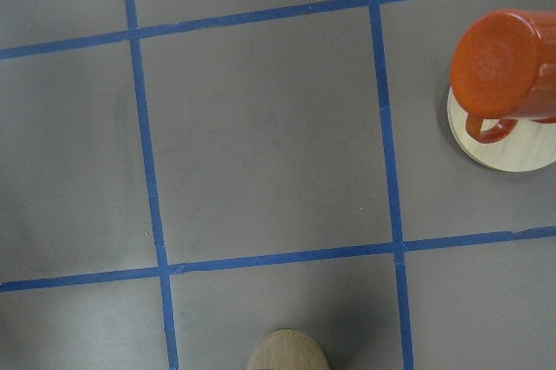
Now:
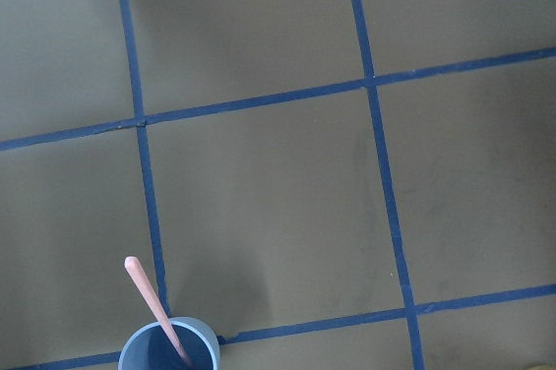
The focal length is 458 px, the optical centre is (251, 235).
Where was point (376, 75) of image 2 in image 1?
[139, 27]
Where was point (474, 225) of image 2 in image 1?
[229, 189]
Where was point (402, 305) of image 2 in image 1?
[156, 264]
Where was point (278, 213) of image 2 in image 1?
[40, 168]
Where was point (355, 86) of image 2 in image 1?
[118, 38]
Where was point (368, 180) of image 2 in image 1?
[127, 138]
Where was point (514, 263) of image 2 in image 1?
[266, 228]
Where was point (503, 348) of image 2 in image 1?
[250, 311]
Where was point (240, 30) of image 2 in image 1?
out of view
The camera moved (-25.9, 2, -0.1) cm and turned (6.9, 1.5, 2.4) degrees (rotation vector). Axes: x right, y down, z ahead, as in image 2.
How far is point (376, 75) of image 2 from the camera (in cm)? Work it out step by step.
In image 1: (139, 27)
Lens distortion: small
Without the rotation = (139, 27) rotated by (-6.9, -1.5, -2.4) degrees = (124, 94)
Disparity in x = 124 - 376 = -252 px
Pixels from centre = 124 - 251 = -127 px
Depth = (focal length · move right - pixels from centre · move ahead) / disparity = (458 · (-25.9) - (-127) · (-0.1)) / (-252) = (-11862.2 - 12.7) / (-252) = -11874.9 / (-252) = 47.1 cm
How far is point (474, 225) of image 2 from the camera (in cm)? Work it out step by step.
In image 1: (229, 189)
Lens distortion: small
Without the rotation = (229, 189) rotated by (-6.9, -1.5, -2.4) degrees = (216, 245)
Disparity in x = 216 - 474 = -258 px
Pixels from centre = 216 - 251 = -35 px
Depth = (focal length · move right - pixels from centre · move ahead) / disparity = (458 · (-25.9) - (-35) · (-0.1)) / (-258) = (-11862.2 - 3.5) / (-258) = -11865.7 / (-258) = 46.0 cm
